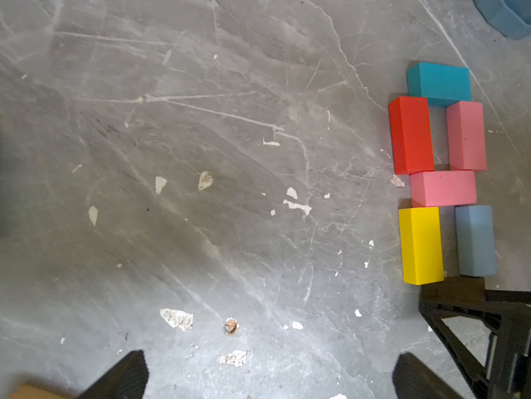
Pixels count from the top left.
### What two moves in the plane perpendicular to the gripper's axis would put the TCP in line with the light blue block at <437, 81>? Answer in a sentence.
To point right at the light blue block at <437, 81>, I need to shift 15.5 centimeters to the right and 8.9 centimeters up.

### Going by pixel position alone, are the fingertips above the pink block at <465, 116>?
No.

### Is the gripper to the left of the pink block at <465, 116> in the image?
Yes.

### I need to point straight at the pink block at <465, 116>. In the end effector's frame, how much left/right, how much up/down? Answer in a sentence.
The sideways and vertical offset from the gripper's axis to the pink block at <465, 116> is 18.7 centimeters to the right and 6.2 centimeters up.

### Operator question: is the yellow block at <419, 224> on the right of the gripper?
Yes.

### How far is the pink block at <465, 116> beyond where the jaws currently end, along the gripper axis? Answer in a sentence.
The gripper's remaining advance to be level with the pink block at <465, 116> is 19.1 centimeters.

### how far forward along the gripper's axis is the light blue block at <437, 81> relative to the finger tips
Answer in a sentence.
Along where the gripper points, the separation between its tips and the light blue block at <437, 81> is 19.6 centimeters.

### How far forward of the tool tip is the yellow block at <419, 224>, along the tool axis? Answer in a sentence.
Along the tool axis, the yellow block at <419, 224> sits beyond the tool tip by 13.0 centimeters.

